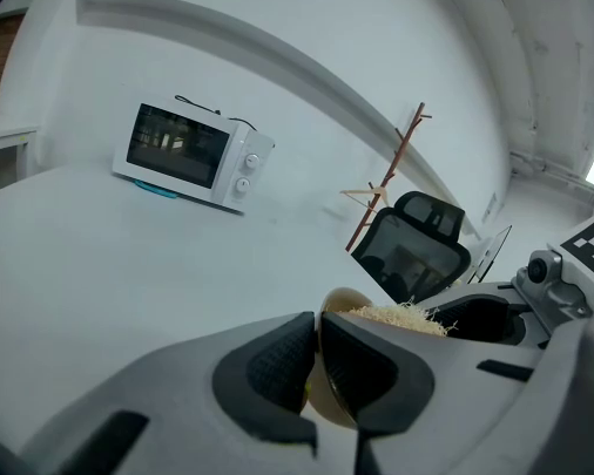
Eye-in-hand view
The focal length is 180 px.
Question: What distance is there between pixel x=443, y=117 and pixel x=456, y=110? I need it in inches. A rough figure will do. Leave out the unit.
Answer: 9

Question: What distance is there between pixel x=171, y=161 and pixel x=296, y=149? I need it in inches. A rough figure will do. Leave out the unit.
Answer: 27

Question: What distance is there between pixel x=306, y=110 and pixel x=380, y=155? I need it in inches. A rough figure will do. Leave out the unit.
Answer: 25

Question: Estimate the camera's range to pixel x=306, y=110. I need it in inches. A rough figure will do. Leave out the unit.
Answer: 33

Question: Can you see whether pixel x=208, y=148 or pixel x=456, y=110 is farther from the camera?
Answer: pixel x=456, y=110

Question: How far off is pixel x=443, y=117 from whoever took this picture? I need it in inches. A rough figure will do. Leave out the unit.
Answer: 37

